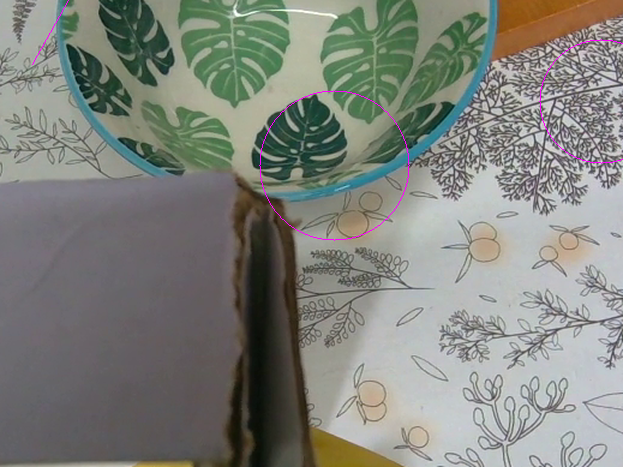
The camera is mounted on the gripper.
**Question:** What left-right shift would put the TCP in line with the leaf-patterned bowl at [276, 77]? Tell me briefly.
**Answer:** Estimate: 0.3 inches to the right.

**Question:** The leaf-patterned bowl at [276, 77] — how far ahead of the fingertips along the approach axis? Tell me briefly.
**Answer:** 4.7 inches ahead.

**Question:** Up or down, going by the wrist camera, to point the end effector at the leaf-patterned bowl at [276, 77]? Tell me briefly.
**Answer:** Looks like up.

